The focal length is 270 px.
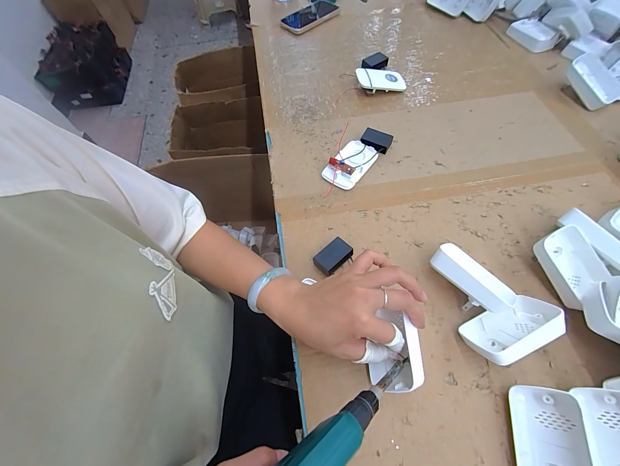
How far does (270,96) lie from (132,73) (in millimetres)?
1985

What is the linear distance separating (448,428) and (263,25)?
838mm

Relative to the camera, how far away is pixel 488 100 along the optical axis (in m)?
0.52

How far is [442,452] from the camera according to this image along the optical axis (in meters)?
0.28

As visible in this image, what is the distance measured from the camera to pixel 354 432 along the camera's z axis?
0.20 metres

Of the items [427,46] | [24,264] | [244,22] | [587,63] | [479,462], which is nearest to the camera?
[24,264]

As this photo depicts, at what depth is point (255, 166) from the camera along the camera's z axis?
1022mm

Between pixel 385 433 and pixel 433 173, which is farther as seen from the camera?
pixel 433 173

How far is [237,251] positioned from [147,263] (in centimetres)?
11.1

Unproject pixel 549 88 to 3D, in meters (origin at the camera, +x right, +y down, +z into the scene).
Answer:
(0.467, -0.282, 0.532)

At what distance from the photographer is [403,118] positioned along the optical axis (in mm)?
505

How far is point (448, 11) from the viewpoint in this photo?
675 mm

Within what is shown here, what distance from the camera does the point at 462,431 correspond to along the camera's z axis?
0.28m

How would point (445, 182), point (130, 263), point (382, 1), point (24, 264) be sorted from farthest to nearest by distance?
point (382, 1)
point (445, 182)
point (130, 263)
point (24, 264)

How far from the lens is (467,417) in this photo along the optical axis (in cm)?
28.8

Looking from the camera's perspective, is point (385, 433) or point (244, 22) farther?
point (244, 22)

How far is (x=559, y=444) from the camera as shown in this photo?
0.26 meters

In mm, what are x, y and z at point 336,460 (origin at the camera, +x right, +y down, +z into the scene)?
(18, 155, 187)

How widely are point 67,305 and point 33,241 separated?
0.147 feet

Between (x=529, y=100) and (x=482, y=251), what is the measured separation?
0.36 m

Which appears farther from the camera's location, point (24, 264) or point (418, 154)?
point (418, 154)

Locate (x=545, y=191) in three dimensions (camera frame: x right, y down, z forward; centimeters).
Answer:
(36.2, -6.3, 41.9)

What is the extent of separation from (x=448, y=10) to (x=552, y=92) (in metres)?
0.34
